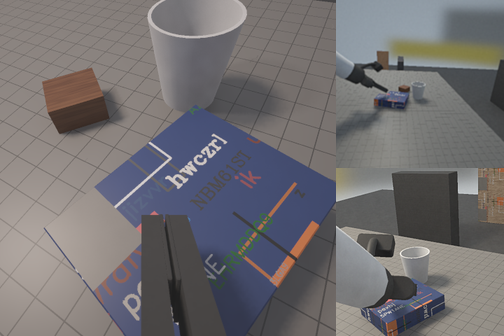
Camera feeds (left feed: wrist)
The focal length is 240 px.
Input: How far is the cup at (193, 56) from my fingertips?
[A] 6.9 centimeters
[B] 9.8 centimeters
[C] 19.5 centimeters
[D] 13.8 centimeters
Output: D
